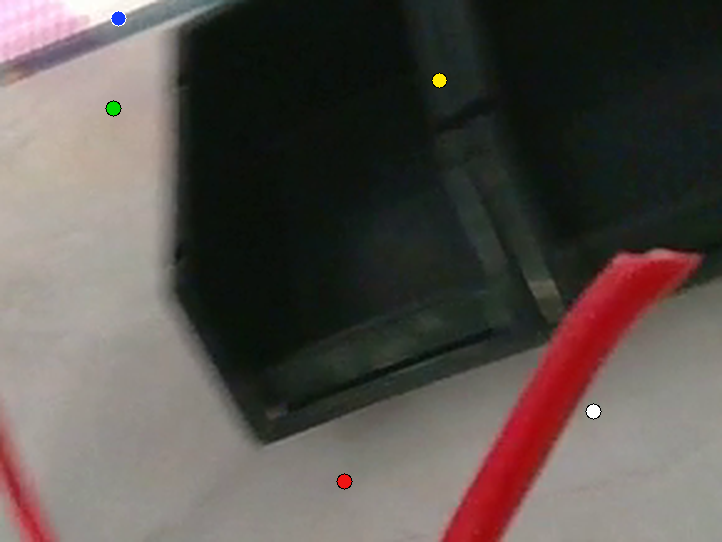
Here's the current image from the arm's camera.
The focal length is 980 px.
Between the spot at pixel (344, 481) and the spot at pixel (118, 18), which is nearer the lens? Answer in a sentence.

The spot at pixel (344, 481) is in front.

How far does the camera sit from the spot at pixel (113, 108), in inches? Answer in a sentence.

I'd estimate 22.5 inches.

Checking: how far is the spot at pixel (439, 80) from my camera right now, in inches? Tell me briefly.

12.9 inches.

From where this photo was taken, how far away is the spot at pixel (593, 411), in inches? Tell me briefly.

Roughly 13.0 inches from the viewpoint.

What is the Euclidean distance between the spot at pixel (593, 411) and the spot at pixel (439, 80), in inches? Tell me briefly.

Best guess: 4.8 inches.

